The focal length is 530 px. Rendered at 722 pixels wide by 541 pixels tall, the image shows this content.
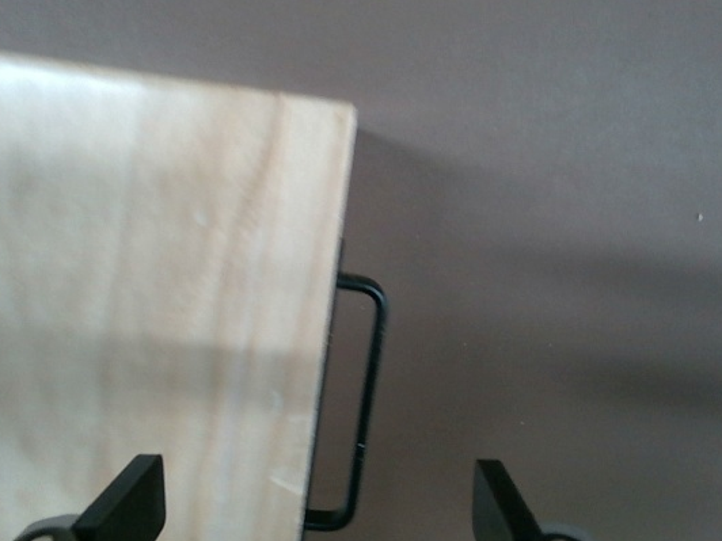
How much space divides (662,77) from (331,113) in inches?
13.40

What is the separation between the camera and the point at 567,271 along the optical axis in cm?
46.2

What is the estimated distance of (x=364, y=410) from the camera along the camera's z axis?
321mm

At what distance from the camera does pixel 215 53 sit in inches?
16.21

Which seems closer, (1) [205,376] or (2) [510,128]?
(1) [205,376]

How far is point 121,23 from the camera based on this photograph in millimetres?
405

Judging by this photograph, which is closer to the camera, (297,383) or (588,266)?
(297,383)

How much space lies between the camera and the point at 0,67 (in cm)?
21.2

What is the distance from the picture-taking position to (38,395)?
244mm

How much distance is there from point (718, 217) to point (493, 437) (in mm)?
277

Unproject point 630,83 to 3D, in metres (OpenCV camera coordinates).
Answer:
(0.217, -0.151, 0.430)

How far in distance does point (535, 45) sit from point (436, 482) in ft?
1.302

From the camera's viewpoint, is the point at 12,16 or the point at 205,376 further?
the point at 12,16

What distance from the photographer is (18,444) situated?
24.9 cm

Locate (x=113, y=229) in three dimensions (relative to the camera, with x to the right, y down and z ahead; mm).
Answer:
(-108, -18, 228)

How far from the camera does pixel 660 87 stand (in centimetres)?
43.1

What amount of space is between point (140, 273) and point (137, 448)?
0.291ft

